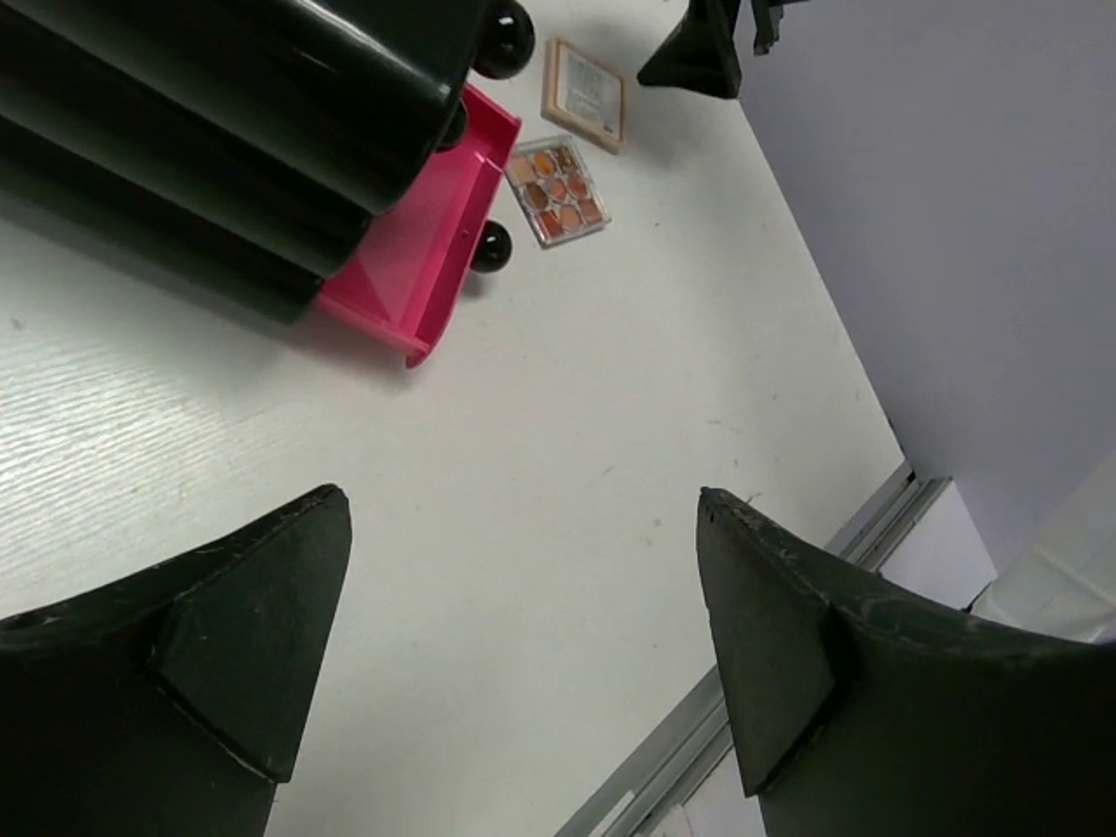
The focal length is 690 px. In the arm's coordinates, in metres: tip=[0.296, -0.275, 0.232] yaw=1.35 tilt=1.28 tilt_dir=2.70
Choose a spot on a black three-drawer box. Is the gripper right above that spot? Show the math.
Black three-drawer box: pixel (227, 122)
Going straight down, the gripper lands at: (264, 580)
Error right in the picture ~ -0.064 m
Error up in the picture ~ 0.121 m
Picture right, in the arm's axes = (cos(yaw), sin(yaw)) = (cos(1.35), sin(1.35)) = (0.219, 0.976)
Picture up, in the arm's axes = (-sin(yaw), cos(yaw)) = (-0.976, 0.219)
Move = error right * picture right + error up * picture up = -0.064 * (0.219, 0.976) + 0.121 * (-0.976, 0.219) = (-0.132, -0.036) m
Goal = tip + move = (0.296, -0.275) + (-0.132, -0.036) = (0.164, -0.311) m
Length of the move = sqrt((-0.132)**2 + (-0.036)**2) = 0.137 m
Lined up (within 0.02 m)? 0.137 >= 0.02, so no
